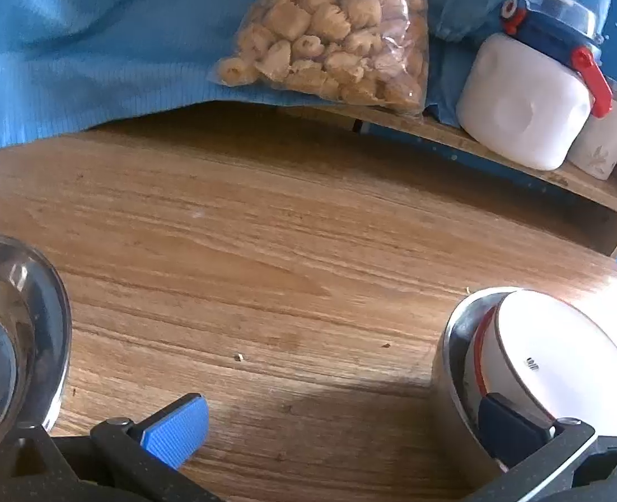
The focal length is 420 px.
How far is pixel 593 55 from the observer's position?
260 millimetres

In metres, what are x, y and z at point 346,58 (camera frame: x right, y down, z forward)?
(0.025, -0.143, 0.285)

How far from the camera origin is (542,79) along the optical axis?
27.6 centimetres

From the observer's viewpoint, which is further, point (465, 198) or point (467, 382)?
point (465, 198)

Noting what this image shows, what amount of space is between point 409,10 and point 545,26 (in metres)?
0.111

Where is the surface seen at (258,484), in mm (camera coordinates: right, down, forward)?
(-22, 93, 150)

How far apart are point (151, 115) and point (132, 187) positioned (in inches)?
5.74

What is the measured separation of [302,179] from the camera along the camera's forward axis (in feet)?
1.162

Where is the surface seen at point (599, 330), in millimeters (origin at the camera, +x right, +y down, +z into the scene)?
(142, 36, 166)

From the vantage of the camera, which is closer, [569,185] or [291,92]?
[291,92]

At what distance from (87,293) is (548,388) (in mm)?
227

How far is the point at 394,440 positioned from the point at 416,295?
10.9 cm

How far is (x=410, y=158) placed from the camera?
1.466ft

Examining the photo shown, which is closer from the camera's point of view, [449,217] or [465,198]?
[449,217]

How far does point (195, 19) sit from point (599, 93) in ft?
1.239

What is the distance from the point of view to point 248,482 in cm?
14.9

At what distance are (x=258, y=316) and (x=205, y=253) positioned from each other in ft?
0.193

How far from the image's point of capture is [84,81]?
12.99 inches

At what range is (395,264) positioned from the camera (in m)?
0.286

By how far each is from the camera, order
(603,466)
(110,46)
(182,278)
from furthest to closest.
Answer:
(110,46) → (182,278) → (603,466)

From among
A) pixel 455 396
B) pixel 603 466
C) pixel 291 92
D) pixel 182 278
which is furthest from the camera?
pixel 291 92

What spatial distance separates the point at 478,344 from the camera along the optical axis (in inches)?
6.17

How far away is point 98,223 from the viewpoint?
0.838ft
